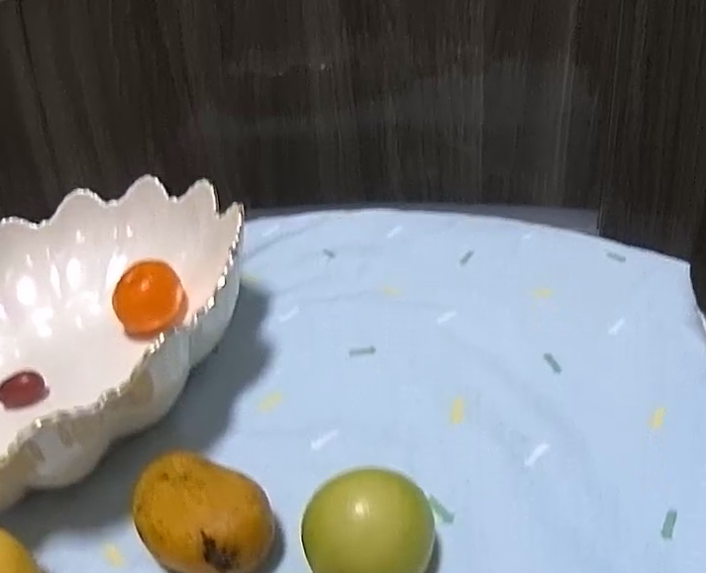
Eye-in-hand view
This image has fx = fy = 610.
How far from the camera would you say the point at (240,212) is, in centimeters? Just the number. 34.5
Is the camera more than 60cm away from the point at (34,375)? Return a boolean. false
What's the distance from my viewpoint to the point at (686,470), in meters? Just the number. 0.221
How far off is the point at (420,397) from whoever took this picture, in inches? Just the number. 11.5
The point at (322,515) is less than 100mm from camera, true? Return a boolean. false
